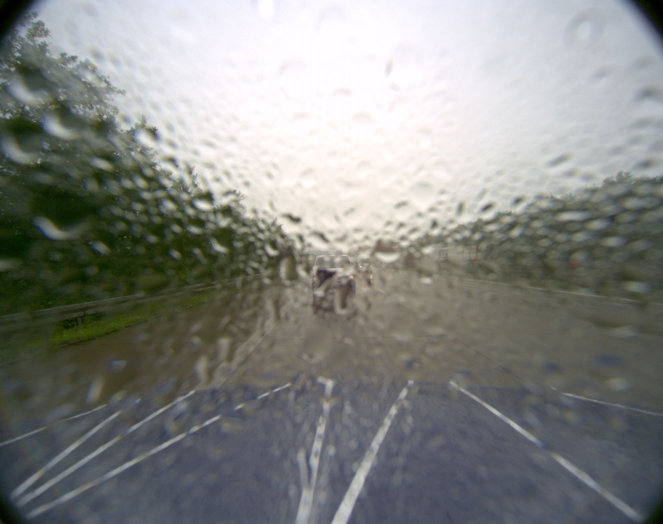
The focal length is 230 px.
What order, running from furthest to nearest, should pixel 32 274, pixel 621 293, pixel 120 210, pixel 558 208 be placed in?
1. pixel 558 208
2. pixel 120 210
3. pixel 621 293
4. pixel 32 274

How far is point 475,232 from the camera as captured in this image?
209ft

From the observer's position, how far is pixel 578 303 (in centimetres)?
784

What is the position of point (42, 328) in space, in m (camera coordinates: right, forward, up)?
(-5.89, 4.73, -1.30)

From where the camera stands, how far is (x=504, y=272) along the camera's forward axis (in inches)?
574

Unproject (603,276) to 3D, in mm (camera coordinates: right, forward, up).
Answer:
(12209, 10496, -556)

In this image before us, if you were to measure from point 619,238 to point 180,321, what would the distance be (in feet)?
167

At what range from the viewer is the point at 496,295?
9993mm

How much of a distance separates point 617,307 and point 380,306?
23.5 ft

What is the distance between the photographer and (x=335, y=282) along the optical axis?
30.9 ft

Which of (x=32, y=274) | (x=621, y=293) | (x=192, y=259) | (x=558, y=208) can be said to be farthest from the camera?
(x=558, y=208)

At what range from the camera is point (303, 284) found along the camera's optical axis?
674 inches

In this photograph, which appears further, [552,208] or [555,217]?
[552,208]

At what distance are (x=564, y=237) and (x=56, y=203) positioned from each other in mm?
58711

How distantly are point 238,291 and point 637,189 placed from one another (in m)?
48.3

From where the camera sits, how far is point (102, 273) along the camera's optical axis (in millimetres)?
9433

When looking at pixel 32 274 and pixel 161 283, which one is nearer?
pixel 32 274

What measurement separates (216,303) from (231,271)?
11969 mm

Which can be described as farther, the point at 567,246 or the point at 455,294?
the point at 567,246

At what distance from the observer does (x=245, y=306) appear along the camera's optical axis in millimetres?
9199

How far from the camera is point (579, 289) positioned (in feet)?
33.5

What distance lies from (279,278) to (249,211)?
7018 mm

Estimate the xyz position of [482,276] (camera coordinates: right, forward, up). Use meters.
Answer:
(10.86, 16.88, -0.87)
